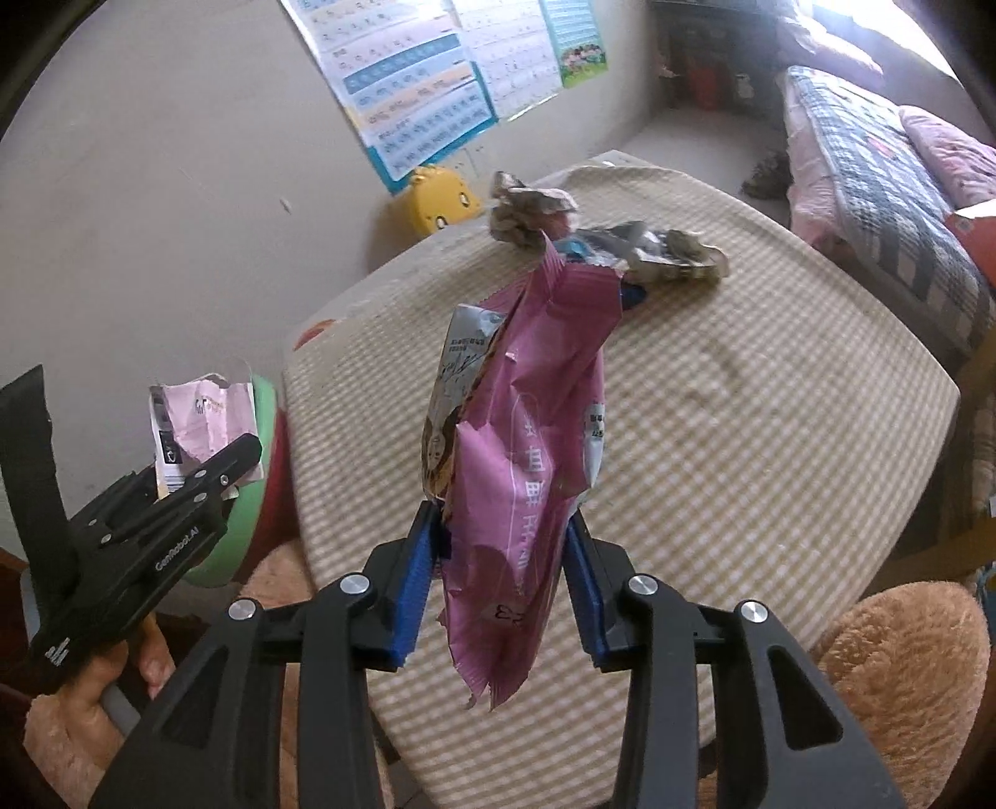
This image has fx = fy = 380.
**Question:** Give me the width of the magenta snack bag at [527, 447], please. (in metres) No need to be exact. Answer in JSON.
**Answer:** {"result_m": 0.04}

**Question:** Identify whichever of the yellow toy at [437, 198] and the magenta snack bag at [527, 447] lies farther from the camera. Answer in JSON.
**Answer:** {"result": "yellow toy"}

